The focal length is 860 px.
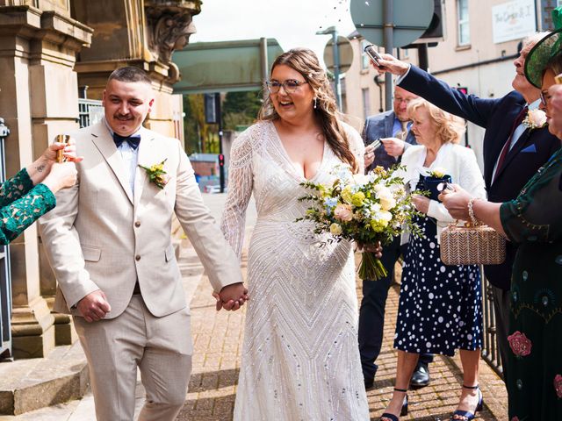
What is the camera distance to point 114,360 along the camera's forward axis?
4211 mm

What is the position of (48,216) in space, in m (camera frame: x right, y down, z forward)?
(-1.11, 0.03, 4.13)

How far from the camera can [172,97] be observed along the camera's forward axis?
16859 mm

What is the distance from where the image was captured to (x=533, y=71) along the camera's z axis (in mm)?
3566

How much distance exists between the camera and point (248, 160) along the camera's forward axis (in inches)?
190

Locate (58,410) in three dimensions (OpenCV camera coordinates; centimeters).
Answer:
(-154, 139, 599)

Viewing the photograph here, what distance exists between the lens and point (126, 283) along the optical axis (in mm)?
4262

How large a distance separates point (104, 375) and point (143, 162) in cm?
108

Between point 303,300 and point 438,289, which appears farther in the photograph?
point 438,289

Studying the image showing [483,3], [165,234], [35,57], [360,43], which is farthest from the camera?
[360,43]

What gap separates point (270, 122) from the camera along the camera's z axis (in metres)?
4.93

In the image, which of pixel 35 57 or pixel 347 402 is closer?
pixel 347 402

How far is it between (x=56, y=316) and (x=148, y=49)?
7477 mm

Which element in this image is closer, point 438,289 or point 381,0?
point 438,289

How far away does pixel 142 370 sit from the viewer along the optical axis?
14.5ft

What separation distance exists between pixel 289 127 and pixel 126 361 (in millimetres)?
1602

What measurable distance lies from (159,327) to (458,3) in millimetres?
32517

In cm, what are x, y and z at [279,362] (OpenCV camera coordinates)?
(-1, 81, 461)

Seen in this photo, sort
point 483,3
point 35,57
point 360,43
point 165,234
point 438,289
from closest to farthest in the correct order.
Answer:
point 165,234, point 438,289, point 35,57, point 483,3, point 360,43

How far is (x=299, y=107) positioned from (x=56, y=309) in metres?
1.69

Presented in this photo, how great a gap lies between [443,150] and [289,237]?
1773 millimetres

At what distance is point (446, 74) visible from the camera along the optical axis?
35.7m

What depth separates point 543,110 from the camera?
4.12 metres
